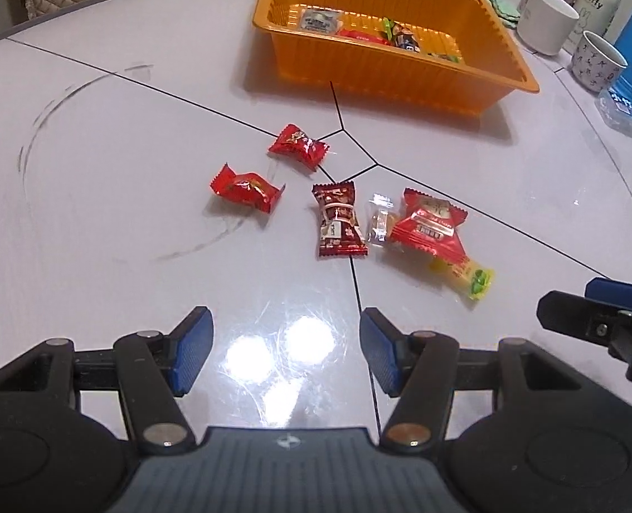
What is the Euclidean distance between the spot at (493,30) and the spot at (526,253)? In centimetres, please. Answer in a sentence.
The spot at (526,253) lies at a distance from the spot at (493,30) of about 26.7 centimeters.

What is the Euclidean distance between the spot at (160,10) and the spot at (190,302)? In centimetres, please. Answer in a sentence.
The spot at (190,302) lies at a distance from the spot at (160,10) of about 36.5 centimeters.

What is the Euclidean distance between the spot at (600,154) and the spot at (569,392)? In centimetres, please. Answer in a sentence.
The spot at (569,392) lies at a distance from the spot at (600,154) of about 49.8 centimeters.

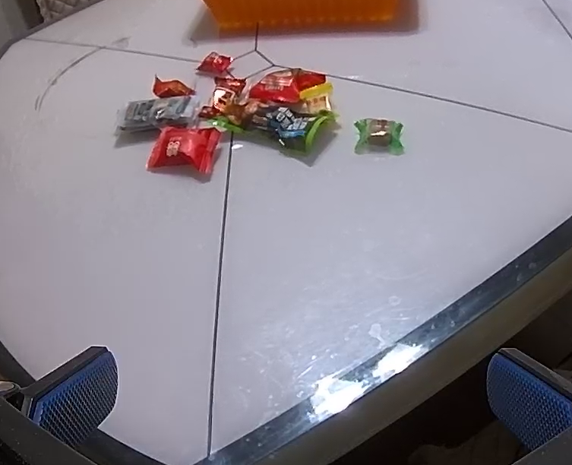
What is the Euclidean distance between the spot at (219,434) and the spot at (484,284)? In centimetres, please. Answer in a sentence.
The spot at (484,284) lies at a distance from the spot at (219,434) of about 21.0 centimeters.

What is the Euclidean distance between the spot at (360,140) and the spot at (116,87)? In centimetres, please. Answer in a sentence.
The spot at (116,87) lies at a distance from the spot at (360,140) of about 31.0 centimeters.

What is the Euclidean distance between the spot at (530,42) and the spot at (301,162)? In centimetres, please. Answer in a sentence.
The spot at (301,162) lies at a distance from the spot at (530,42) of about 31.2 centimeters.

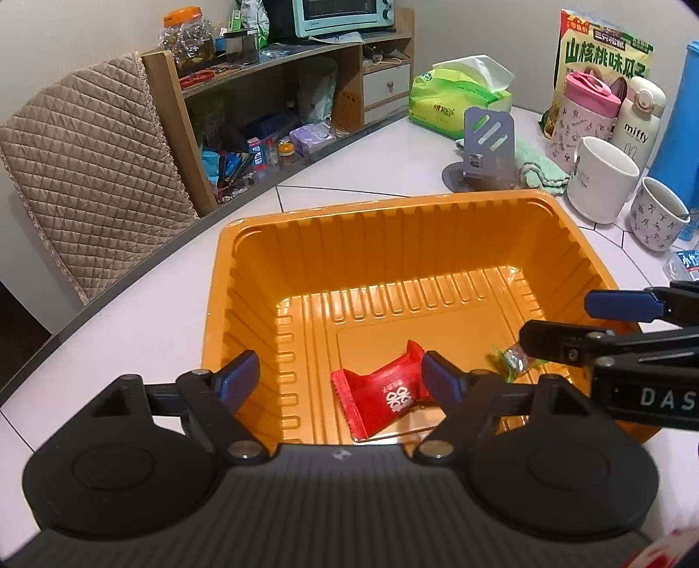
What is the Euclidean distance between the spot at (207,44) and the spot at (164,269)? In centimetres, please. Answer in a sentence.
The spot at (164,269) lies at a distance from the spot at (207,44) of about 75.4 centimeters.

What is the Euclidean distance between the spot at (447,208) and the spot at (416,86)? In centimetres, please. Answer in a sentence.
The spot at (416,86) lies at a distance from the spot at (447,208) of about 30.9 centimeters.

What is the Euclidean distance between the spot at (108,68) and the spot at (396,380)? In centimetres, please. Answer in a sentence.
The spot at (396,380) lies at a distance from the spot at (108,68) of about 87.3 centimeters.

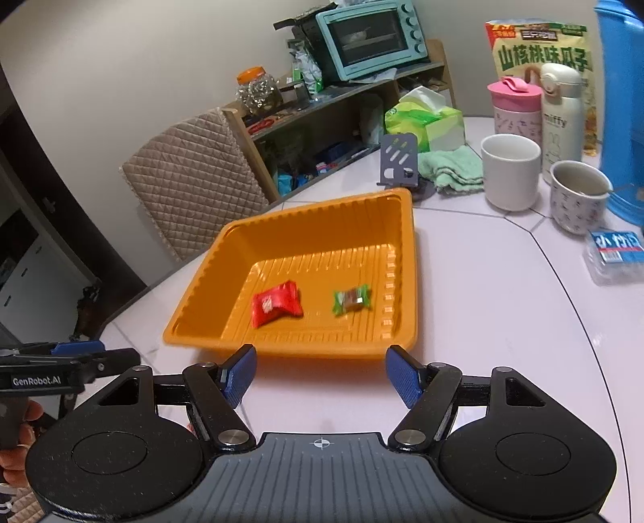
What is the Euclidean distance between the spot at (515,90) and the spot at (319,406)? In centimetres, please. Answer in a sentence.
The spot at (319,406) lies at a distance from the spot at (515,90) of about 49.4 centimeters.

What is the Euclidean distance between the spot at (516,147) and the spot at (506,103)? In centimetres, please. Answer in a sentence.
The spot at (506,103) lies at a distance from the spot at (516,147) of about 7.4 centimeters.

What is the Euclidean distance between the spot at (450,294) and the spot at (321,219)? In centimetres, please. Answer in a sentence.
The spot at (321,219) lies at a distance from the spot at (450,294) of about 18.7 centimeters.

